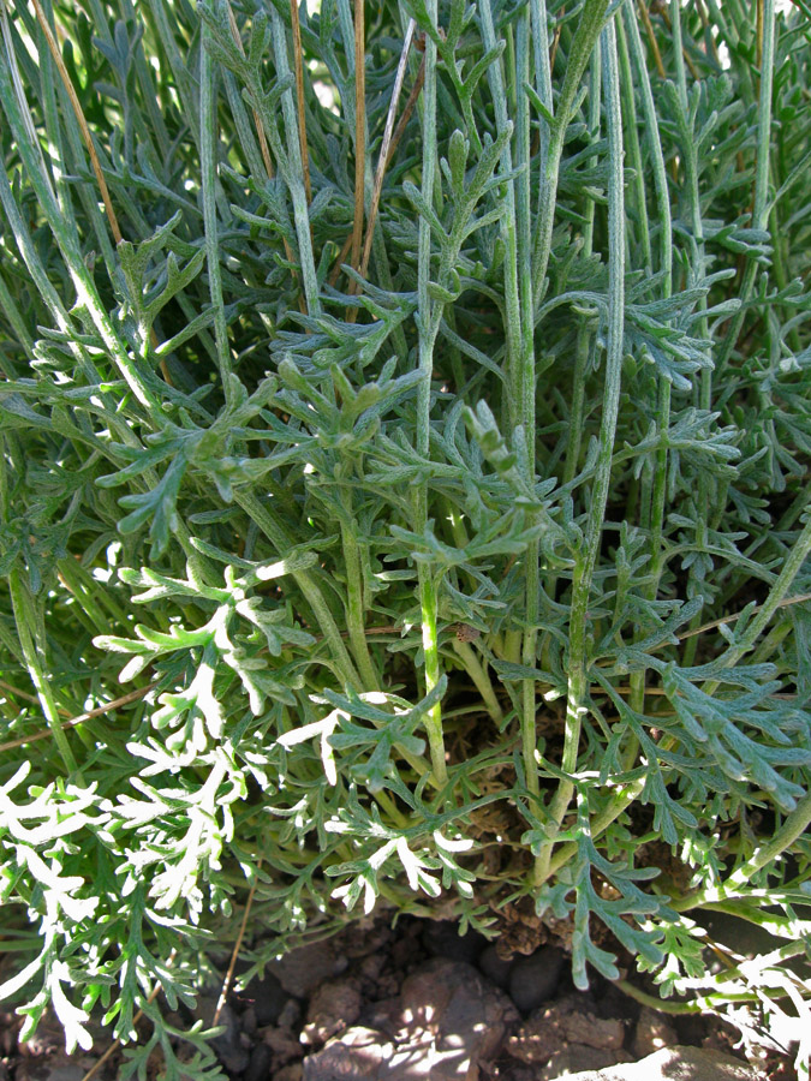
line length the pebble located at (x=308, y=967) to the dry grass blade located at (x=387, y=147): 22.2cm
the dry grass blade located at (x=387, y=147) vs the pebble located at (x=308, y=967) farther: The pebble
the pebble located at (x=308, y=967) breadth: 1.2cm
